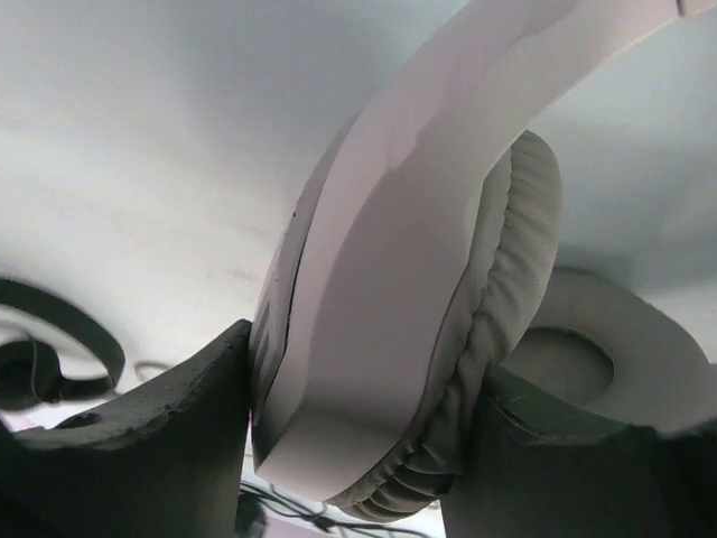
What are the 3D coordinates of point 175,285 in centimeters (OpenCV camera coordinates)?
(-11.8, 1.0, 30.6)

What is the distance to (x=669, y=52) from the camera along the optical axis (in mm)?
135

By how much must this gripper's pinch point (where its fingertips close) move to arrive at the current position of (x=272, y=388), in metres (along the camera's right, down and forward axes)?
(-0.012, 0.009, -0.041)

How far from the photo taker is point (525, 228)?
102 mm

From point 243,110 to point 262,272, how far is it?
10.6 centimetres

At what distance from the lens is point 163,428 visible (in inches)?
2.73

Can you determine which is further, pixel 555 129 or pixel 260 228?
pixel 260 228

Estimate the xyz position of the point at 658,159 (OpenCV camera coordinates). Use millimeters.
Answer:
(98, -36, 161)

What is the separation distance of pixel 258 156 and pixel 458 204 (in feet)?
0.44

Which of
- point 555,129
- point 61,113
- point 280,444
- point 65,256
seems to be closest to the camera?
point 280,444

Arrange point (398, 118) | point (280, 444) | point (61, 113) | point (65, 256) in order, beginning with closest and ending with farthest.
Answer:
point (398, 118), point (280, 444), point (61, 113), point (65, 256)

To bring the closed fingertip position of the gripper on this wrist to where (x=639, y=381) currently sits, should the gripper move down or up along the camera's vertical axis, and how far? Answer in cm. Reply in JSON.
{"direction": "down", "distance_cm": 1.9}

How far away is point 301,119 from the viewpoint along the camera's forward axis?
18.2cm

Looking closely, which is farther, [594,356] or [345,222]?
[594,356]

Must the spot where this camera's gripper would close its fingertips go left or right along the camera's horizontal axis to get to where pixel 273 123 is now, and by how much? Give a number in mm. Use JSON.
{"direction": "left", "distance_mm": 26}

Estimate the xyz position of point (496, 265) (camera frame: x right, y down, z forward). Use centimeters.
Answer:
(2.8, -0.1, 10.0)

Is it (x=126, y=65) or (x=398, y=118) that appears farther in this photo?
(x=126, y=65)

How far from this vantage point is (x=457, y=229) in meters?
0.09

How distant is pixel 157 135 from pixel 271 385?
146 millimetres

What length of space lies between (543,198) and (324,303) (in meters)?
0.05

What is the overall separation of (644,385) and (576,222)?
6.4 centimetres

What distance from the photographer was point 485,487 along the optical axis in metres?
0.08

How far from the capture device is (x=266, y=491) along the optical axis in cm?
73.1

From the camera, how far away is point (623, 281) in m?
0.21

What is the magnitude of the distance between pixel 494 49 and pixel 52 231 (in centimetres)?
30.3

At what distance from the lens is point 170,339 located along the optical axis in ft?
1.23

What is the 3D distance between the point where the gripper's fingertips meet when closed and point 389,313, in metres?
0.06
